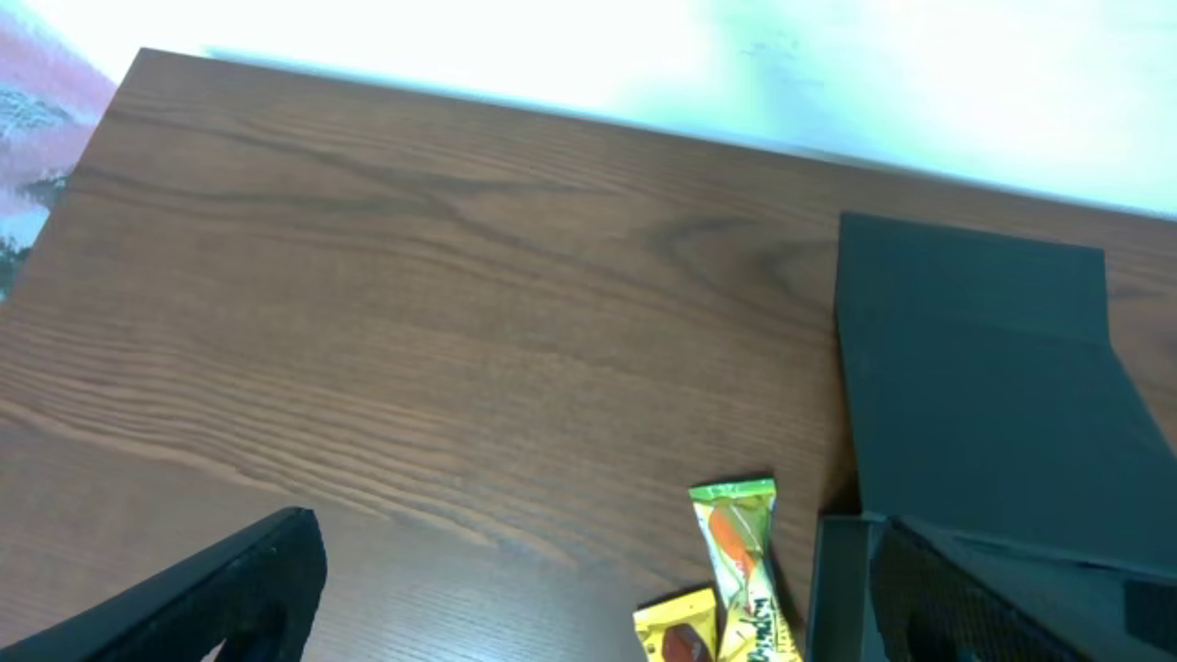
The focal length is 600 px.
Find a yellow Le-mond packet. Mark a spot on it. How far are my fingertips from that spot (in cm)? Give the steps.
Where the fingertips would meet: at (586, 543), depth ≈ 9.5 cm
Yellow Le-mond packet: at (675, 622), depth ≈ 38.6 cm
Ahead = object depth − fingertip depth = 38.6 − 9.5 = 29.1 cm
Right of the fingertips ≈ 5.5 cm
Down from the fingertips ≈ 15.5 cm
Total distance = √(ahead² + right² + down²) = √(29.1² + 5.5² + 15.5²) = 33.4 cm
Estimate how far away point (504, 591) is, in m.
0.41
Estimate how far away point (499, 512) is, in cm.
42.6
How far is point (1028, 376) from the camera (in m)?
0.41
